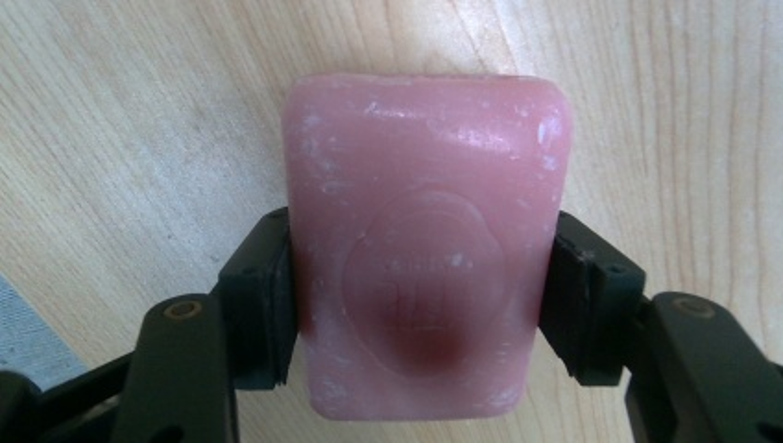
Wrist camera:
Edge to edge, the pink soap bar near 427,155 spans 4.5 cm.
The picture puts the pink soap bar near 427,155 at a depth of 6.2 cm.
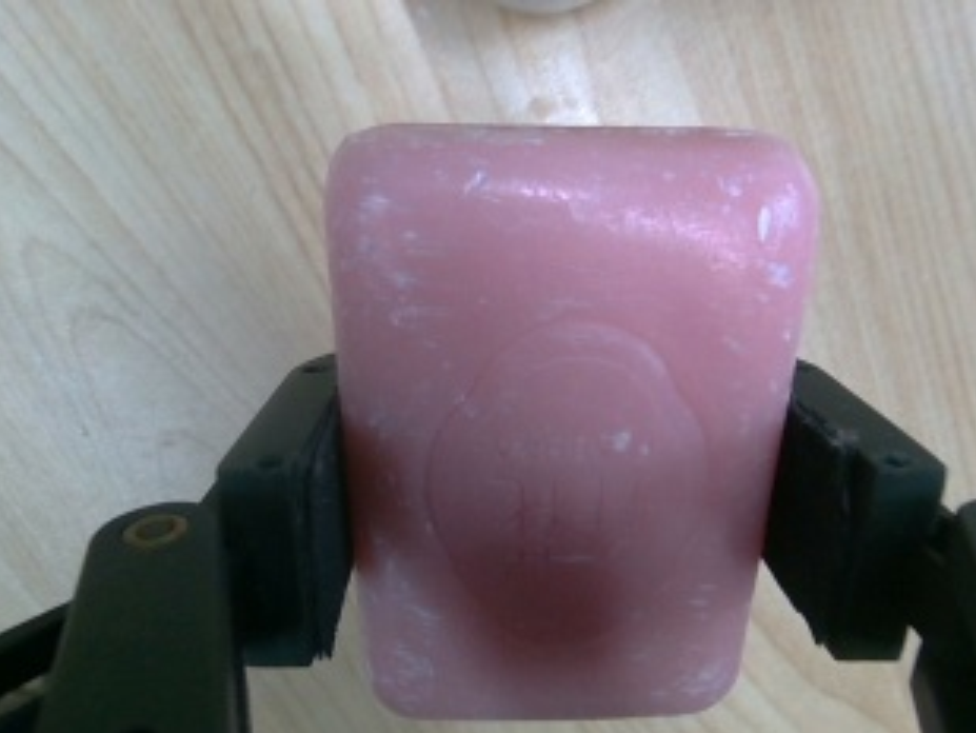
The picture puts the pink soap bar near 570,263 at a depth of 6.3 cm.
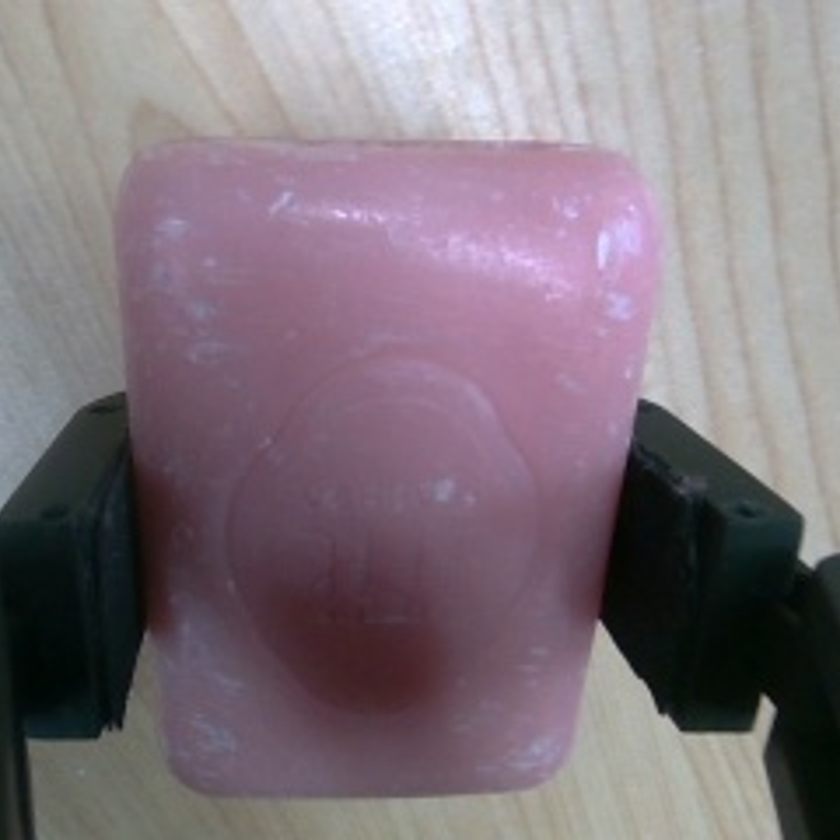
The picture puts the pink soap bar near 386,295 at a depth of 6.3 cm.
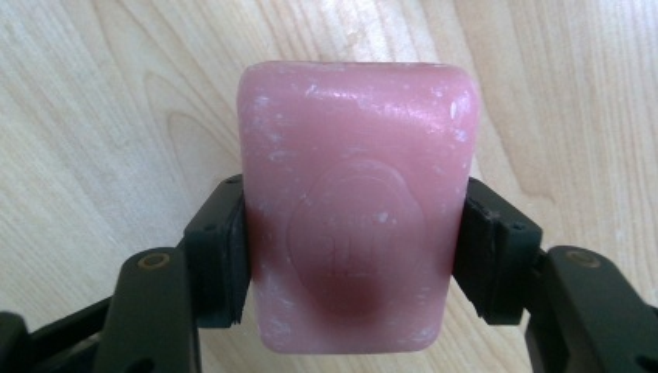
The picture puts the pink soap bar near 357,129 at a depth of 6.2 cm.
